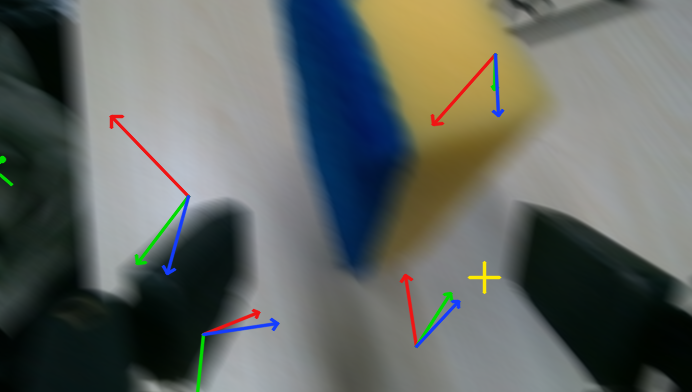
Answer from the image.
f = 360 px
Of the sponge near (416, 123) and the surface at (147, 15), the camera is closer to the sponge near (416, 123).
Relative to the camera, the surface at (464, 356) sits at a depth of 145mm.
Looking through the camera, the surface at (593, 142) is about 177mm away.
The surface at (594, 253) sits 71mm from the camera.
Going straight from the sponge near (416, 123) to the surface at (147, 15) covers 223mm.
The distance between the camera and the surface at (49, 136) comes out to 275mm.
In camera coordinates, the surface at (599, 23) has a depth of 203mm.
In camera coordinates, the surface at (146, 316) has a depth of 64mm.
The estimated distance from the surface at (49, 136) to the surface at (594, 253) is 352mm.
